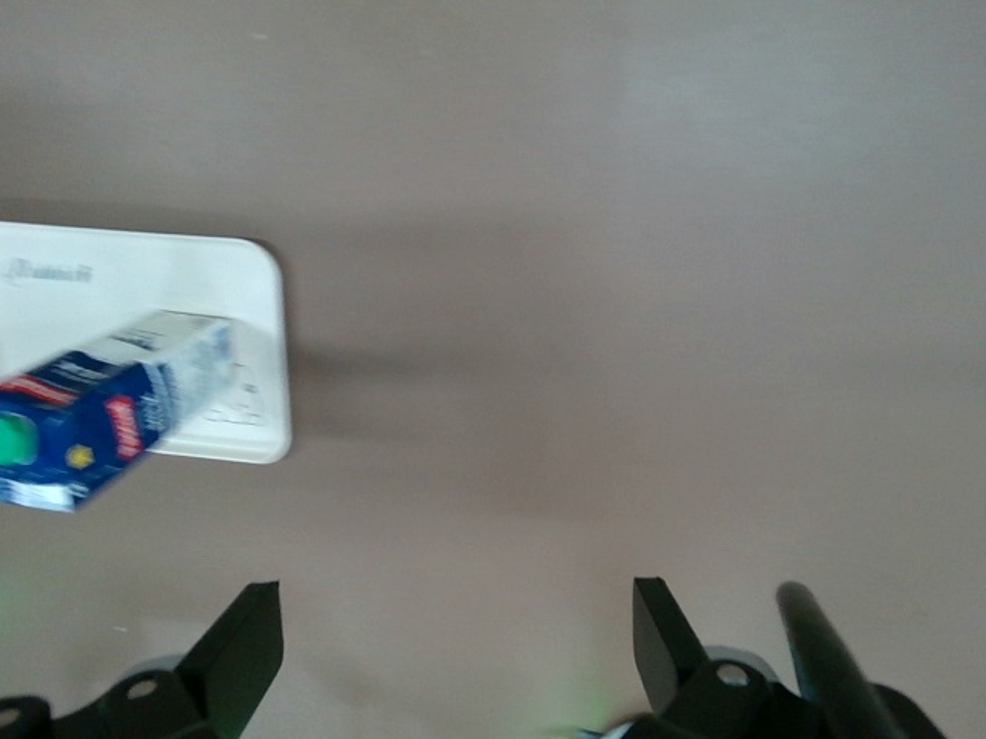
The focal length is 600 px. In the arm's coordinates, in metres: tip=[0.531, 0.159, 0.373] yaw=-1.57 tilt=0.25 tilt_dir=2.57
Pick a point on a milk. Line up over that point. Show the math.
Milk: pixel (91, 417)
Spot straight below the gripper: (540, 301)
Offset right in the picture ≈ -0.289 m
Offset up in the picture ≈ -0.047 m
Picture right, in the arm's axes = (cos(yaw), sin(yaw)) = (cos(-1.57), sin(-1.57)) = (0.001, -1.000)
Picture up, in the arm's axes = (-sin(yaw), cos(yaw)) = (1.000, 0.001)
Move = offset right · picture right + offset up · picture up = -0.289 · (0.001, -1.000) + (-0.047) · (1.000, 0.001) = (-0.047, 0.289) m
New position = tip + move = (0.531, 0.159) + (-0.047, 0.289) = (0.484, 0.448) m
Distance to move = √((-0.047)² + 0.289²) = 0.293 m
Lined up before moving (within 0.02 m)? 0.293 ≥ 0.02, so no
